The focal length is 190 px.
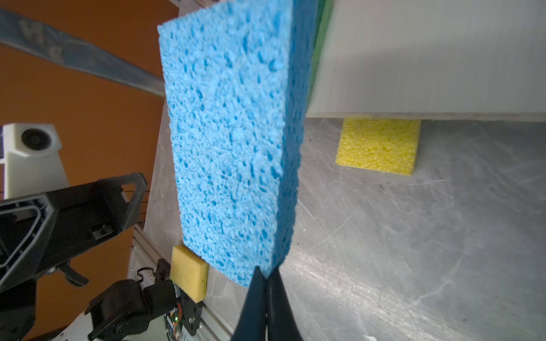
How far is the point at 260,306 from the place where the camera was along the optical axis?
0.07 metres

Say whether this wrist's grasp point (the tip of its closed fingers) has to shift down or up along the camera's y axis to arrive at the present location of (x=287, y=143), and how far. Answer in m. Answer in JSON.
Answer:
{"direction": "up", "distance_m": 0.058}

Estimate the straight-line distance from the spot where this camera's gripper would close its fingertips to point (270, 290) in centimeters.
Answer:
2.0

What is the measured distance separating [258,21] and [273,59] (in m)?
0.01

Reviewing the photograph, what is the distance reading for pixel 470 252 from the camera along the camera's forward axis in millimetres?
171

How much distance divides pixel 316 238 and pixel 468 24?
9.28 inches

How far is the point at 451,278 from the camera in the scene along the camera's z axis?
0.18 metres

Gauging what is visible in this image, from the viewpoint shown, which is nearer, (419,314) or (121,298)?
(419,314)

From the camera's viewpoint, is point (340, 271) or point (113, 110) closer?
point (340, 271)

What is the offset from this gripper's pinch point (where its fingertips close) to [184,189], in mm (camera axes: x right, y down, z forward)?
(-46, -37, 15)

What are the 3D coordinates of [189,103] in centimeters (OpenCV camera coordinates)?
(-3.5, -2.7, 8.9)

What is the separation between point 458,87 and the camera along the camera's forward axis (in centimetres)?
13.8

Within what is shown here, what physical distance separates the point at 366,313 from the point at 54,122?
0.73 metres

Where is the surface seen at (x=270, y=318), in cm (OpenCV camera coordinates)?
(0.1, 4.8, 6.4)

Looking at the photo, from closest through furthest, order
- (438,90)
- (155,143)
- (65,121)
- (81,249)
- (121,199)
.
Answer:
(438,90), (81,249), (121,199), (65,121), (155,143)

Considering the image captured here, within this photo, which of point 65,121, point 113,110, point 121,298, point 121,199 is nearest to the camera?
point 121,199

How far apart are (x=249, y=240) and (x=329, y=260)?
20.0 cm

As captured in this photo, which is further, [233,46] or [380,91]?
[380,91]

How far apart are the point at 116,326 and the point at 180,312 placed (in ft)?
0.41

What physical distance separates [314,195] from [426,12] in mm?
200

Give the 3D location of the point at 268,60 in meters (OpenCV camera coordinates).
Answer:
(0.001, -0.032, 0.062)

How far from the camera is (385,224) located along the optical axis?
212mm

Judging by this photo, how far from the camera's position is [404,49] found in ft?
0.53

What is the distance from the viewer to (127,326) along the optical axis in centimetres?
33.8

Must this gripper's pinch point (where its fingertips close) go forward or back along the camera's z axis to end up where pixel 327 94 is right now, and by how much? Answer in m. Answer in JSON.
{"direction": "forward", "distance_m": 0.105}

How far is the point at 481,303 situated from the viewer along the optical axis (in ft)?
0.54

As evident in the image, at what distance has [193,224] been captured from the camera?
112 millimetres
